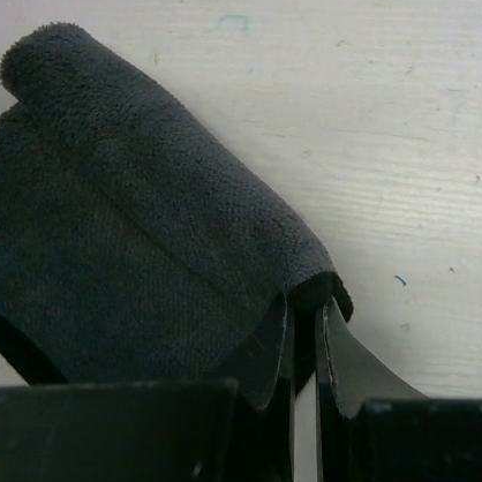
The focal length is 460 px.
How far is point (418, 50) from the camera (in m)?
0.178
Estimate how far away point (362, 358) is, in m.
0.093
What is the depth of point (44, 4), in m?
0.196
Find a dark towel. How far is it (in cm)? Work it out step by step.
Position in the image: (107, 246)
Edge pixels: (17, 369), (216, 140)
Size in the image = √((216 − 17)² + (369 − 140)²) = 303 px
True size ≈ 10.8 cm
Depth = focal length × true size ÷ size in the image = 460 × 10.8 ÷ 303 = 16.4 cm
